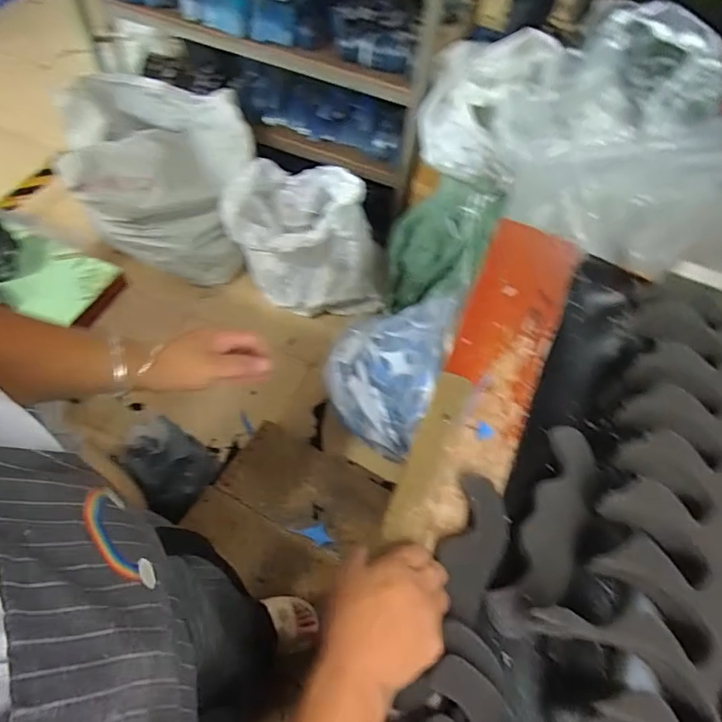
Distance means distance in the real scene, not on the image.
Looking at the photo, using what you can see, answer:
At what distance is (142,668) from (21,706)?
2.73 inches

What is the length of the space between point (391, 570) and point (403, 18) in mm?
1570

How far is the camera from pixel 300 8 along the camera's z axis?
4.248 ft

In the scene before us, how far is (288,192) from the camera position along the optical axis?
5.330 ft

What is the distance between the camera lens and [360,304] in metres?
1.83

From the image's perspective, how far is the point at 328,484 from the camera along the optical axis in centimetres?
141.9

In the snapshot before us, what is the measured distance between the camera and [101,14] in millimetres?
1713

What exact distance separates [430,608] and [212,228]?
1466 millimetres

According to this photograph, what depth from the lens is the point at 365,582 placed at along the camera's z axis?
0.39 metres

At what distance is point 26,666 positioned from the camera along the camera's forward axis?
187 mm

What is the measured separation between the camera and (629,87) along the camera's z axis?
4.489 ft

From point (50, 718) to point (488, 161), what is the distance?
1410 millimetres

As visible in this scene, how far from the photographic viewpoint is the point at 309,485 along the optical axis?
1400mm

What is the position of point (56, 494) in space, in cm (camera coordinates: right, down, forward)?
(-15.4, 6.8, 25.8)

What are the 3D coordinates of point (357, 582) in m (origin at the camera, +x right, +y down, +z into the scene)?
(-0.003, 0.170, 0.390)

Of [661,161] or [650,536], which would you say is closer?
[650,536]

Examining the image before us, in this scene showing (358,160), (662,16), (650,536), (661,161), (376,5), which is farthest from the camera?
(358,160)

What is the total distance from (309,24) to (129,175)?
66.4 centimetres

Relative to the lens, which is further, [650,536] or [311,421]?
[311,421]

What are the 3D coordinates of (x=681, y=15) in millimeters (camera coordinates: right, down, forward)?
(752, -810, 1199)

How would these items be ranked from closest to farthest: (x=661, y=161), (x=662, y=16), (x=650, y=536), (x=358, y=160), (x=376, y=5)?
(x=650, y=536) → (x=661, y=161) → (x=662, y=16) → (x=376, y=5) → (x=358, y=160)

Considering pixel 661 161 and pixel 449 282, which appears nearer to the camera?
pixel 661 161

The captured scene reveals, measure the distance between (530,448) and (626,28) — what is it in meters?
1.22
